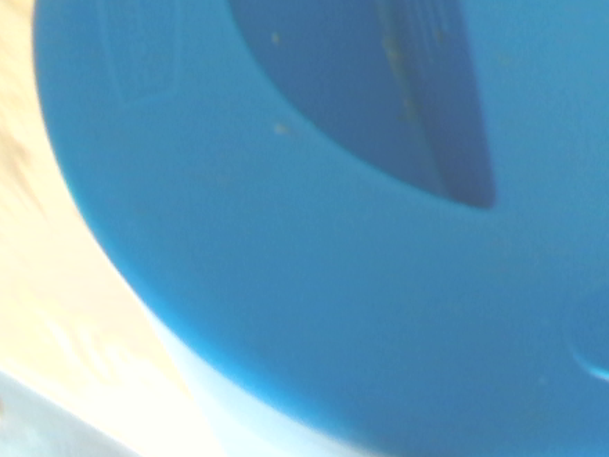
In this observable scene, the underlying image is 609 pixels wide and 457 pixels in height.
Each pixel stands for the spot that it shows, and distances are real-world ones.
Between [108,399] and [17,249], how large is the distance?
0.309 ft

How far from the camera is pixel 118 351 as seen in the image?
406 mm

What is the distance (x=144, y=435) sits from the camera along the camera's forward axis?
0.43 metres

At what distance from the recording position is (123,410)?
424mm

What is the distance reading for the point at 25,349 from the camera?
0.40m

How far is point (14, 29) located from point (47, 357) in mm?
158

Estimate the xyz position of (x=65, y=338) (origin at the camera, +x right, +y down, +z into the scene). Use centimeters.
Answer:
(-11.2, 5.2, 39.8)

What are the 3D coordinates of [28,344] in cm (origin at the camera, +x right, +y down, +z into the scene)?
(-12.9, 5.4, 39.6)

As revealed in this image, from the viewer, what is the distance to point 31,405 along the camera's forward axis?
5.006 ft

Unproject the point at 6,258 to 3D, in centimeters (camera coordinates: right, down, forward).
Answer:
(-13.2, 1.3, 37.2)

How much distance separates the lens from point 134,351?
40.7 cm

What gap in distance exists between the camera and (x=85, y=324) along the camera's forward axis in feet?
1.30

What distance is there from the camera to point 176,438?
43.9 centimetres

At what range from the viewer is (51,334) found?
395 millimetres
